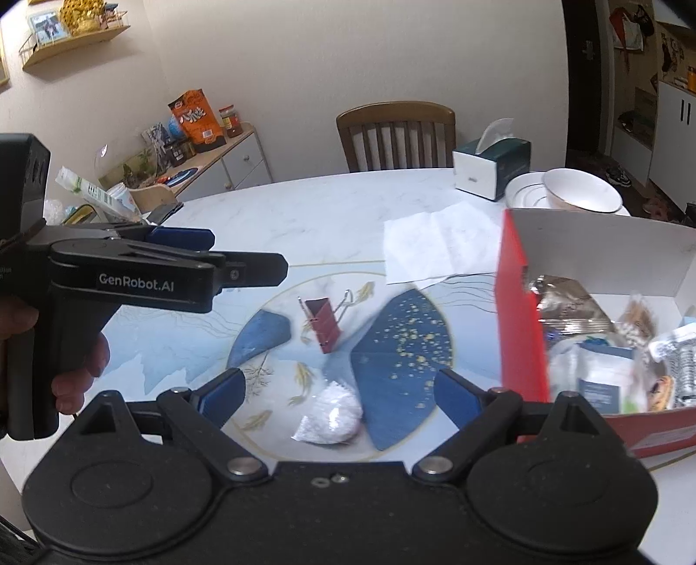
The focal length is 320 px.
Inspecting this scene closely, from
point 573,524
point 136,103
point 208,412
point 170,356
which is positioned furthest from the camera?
point 136,103

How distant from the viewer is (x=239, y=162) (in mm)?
1116

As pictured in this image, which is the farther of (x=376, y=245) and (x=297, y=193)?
(x=297, y=193)

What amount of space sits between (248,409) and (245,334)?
106 mm

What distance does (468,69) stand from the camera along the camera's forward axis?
89.2 centimetres

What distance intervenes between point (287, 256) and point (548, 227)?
35.3cm

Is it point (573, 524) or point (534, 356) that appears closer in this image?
point (573, 524)

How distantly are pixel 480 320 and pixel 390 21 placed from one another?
1113mm

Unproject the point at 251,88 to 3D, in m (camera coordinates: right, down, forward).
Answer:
(-0.366, -0.846, 1.082)

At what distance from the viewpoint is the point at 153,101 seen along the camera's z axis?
100.0 cm

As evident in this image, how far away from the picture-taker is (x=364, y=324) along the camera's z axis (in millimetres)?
353

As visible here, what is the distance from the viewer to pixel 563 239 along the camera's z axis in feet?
0.887

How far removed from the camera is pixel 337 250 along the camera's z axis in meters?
0.460

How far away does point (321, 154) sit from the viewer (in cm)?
126.2

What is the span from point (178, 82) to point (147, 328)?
125.1cm

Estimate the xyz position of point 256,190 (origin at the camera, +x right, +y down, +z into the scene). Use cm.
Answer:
(-19.7, -24.8, 70.4)

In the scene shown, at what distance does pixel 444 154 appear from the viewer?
42.52 inches

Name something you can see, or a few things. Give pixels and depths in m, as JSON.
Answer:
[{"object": "crumpled white bag", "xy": [330, 420], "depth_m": 0.254}, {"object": "red box", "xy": [520, 330], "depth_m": 0.215}]
